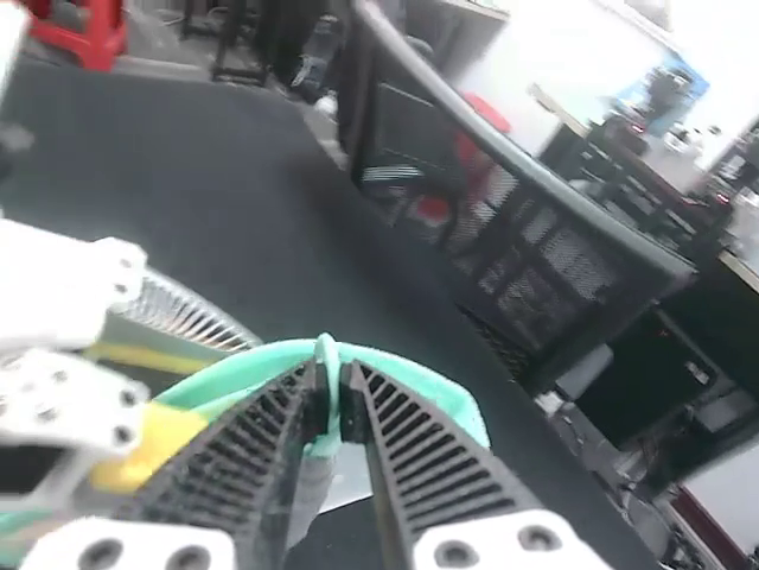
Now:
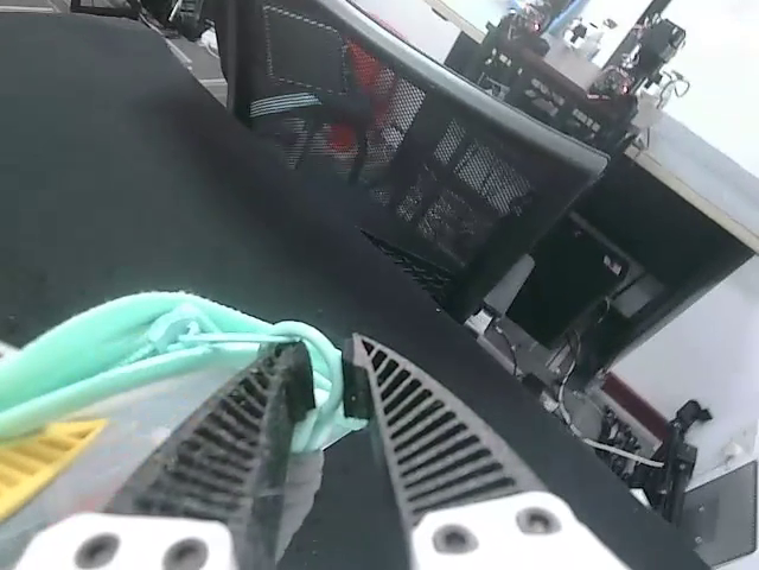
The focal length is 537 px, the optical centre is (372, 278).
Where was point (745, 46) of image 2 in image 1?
out of view
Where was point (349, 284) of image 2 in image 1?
[429, 343]
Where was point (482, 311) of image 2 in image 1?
[553, 393]
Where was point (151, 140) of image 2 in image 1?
[278, 194]
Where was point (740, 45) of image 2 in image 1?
out of view
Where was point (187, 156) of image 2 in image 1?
[305, 210]
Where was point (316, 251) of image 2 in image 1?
[403, 308]
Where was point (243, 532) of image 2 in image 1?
on the gripper
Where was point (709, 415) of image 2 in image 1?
out of view
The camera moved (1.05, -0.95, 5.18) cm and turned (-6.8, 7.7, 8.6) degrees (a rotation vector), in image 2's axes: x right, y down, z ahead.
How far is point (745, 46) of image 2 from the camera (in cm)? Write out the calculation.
Match in image 1: out of view, so can't triangulate
Depth by eye ≈ 154.3 cm
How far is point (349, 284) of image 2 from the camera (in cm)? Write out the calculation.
Match in image 1: (429, 343)
Lens distortion: small
Without the rotation = (429, 343) rotated by (6.8, -7.7, -8.6) degrees = (361, 275)
Shift in x = 361 − 349 = 12 px
Pixels from centre = 361 − 372 = -11 px
Depth = (focal length × move right − pixels from centre × move ahead) / shift = (537 × 1.05 − (-11) × 5.18) / 12 = (563.85 − (-56.98)) / 12 = 620.83 / 12 = 51.7 cm
